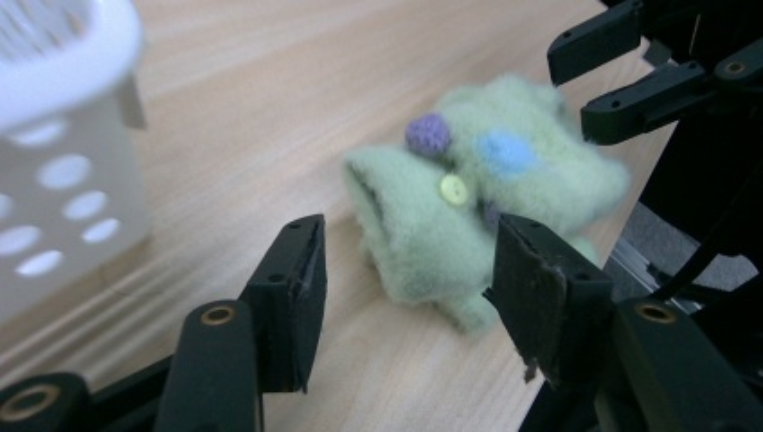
Does moving the basket seen at <72, 202> to the image centre require decreasing its x-coordinate? No
Is the soft toy lost if only the left half of the frame is kept? Yes
Which half of the picture would contain the soft toy, right or left, after a flip that keeps the left and right edges where they are? Right
Which side of centre, left or right, is the only one the part of the basket seen at <72, 202> is present in? Left
